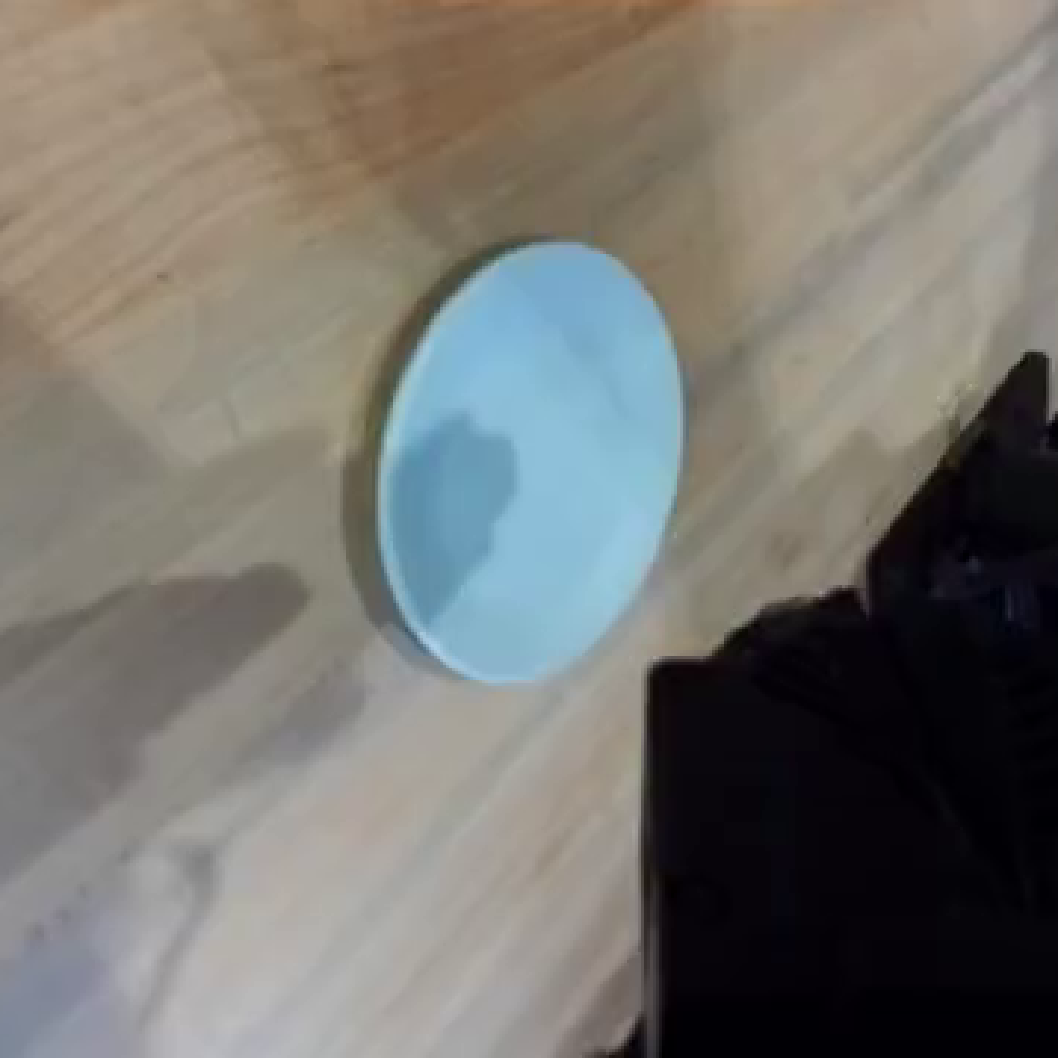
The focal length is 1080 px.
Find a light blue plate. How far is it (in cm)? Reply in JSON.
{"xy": [533, 421], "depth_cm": 27.7}
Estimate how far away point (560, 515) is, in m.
0.29
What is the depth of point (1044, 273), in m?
0.58
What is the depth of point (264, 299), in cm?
21.6
